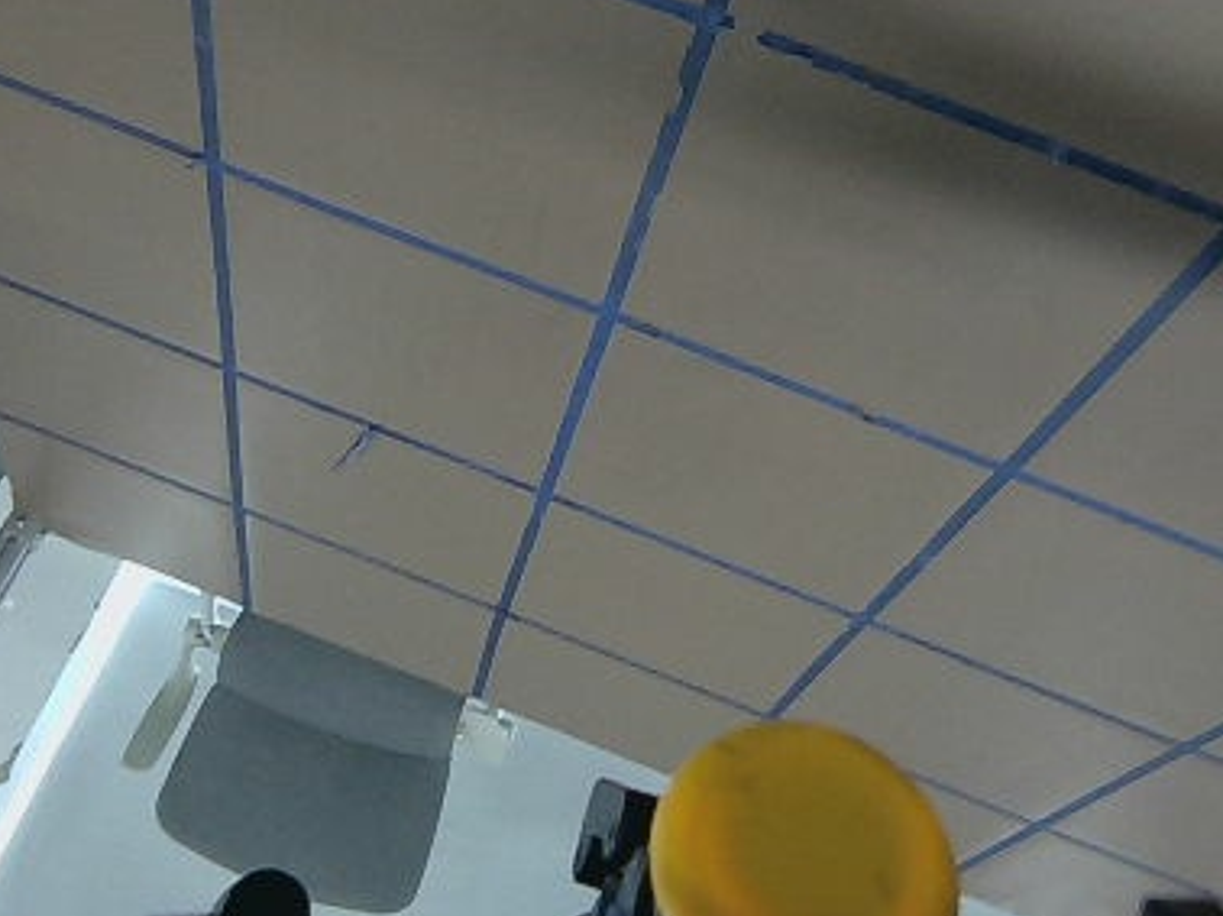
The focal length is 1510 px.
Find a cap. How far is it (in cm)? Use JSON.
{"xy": [810, 878], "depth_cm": 25.4}
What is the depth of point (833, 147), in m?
0.679
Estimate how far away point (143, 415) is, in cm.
117.5
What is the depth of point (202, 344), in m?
1.043
